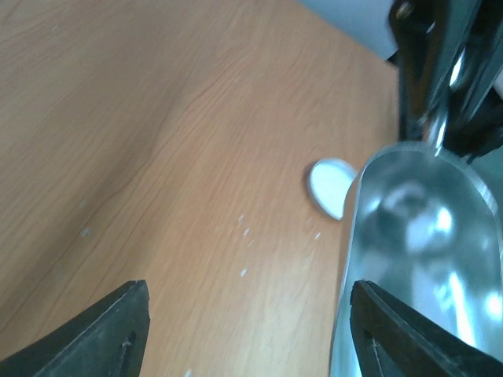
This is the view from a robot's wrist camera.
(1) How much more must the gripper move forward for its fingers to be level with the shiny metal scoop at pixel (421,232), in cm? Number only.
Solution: 4
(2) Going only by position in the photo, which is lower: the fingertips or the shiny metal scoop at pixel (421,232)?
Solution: the fingertips
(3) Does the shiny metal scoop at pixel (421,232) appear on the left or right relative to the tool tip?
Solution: right
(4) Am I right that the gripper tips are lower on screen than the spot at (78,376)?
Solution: no
